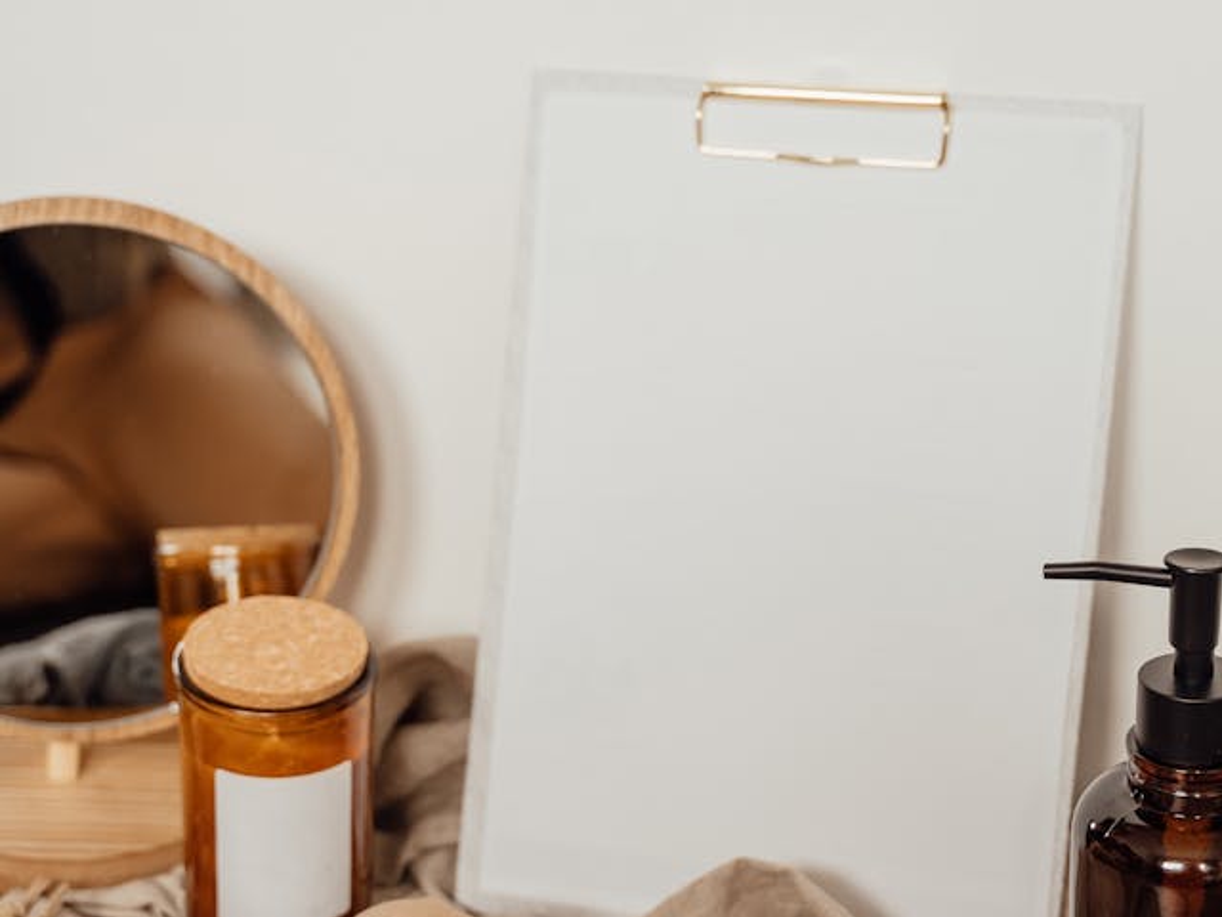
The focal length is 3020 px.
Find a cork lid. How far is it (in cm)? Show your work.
Location: (273, 652)
Endpoints: (178, 654), (365, 650)
Span in pixels = √((365 − 178)² + (654 − 650)²) = 187 px
Real span ≈ 6.6 cm
Depth = focal length × real span / span in pixels = 3020 × 6.6 / 187 = 106.6 cm
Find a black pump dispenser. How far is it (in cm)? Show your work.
Location: (1192, 669)
Endpoints: (1158, 568), (1211, 768)
Span in pixels = √((1211 − 1158)² + (768 − 568)²) = 207 px
Real span ≈ 6.5 cm
Depth = focal length × real span / span in pixels = 3020 × 6.5 / 207 = 94.8 cm
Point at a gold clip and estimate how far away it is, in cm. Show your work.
Location: (823, 102)
Endpoints: (695, 117), (948, 125)
Span in pixels = √((948 − 695)² + (125 − 117)²) = 253 px
Real span ≈ 9.1 cm
Depth = focal length × real span / span in pixels = 3020 × 9.1 / 253 = 108.6 cm
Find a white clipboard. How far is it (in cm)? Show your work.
Location: (799, 501)
Endpoints: (755, 856), (850, 96)
Span in pixels = √((850 − 755)² + (856 − 96)²) = 766 px
Real span ≈ 28.3 cm
Depth = focal length × real span / span in pixels = 3020 × 28.3 / 766 = 111.6 cm
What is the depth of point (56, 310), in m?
1.148
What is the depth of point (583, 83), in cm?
111.8
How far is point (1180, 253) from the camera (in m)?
1.096
